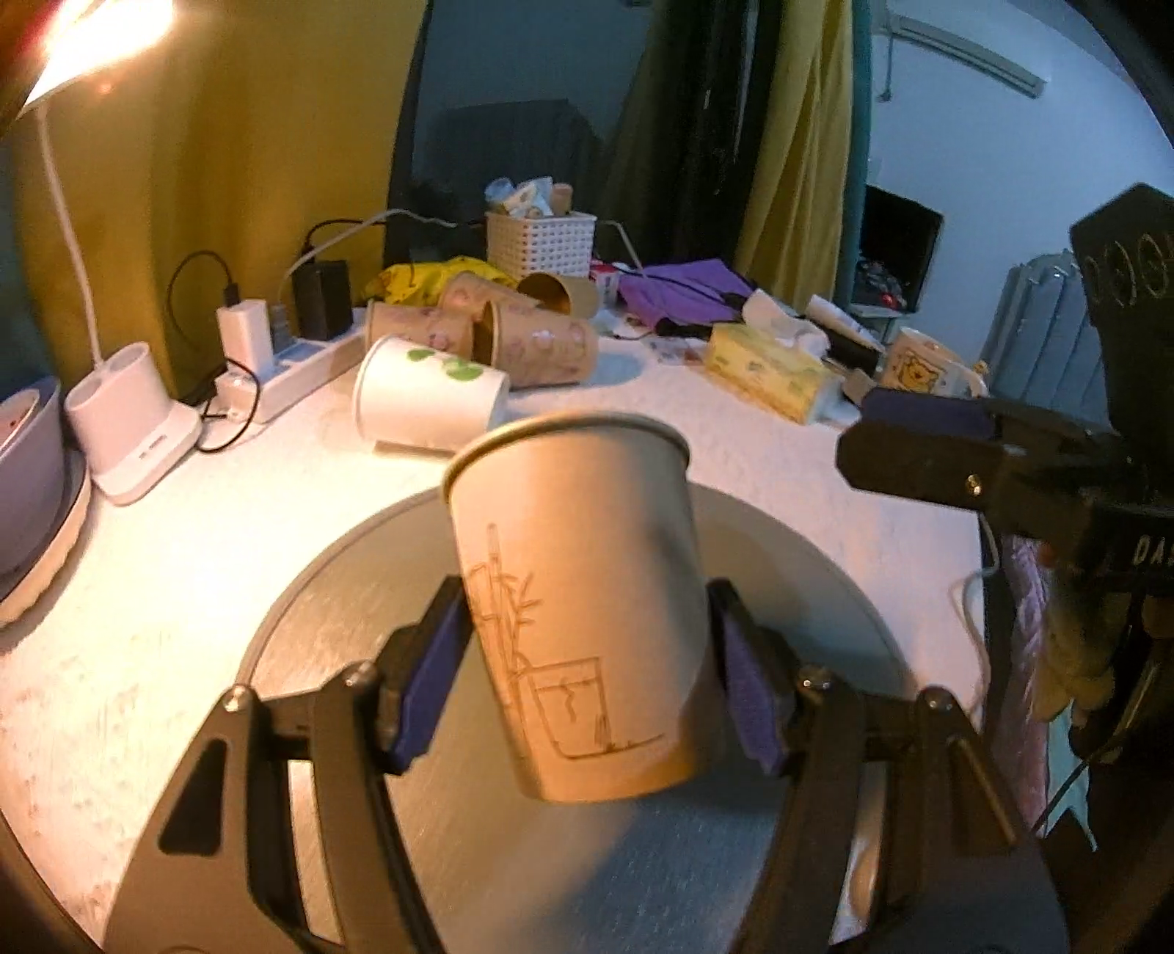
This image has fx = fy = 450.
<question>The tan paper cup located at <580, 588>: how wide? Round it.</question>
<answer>I'd say 5 cm.</answer>
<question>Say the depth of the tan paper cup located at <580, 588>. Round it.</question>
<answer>Looks like 9 cm.</answer>
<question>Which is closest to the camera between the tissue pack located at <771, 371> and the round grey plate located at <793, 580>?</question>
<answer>The round grey plate.</answer>
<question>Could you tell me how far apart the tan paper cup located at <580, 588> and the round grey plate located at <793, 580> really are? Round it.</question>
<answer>About 18 cm apart.</answer>
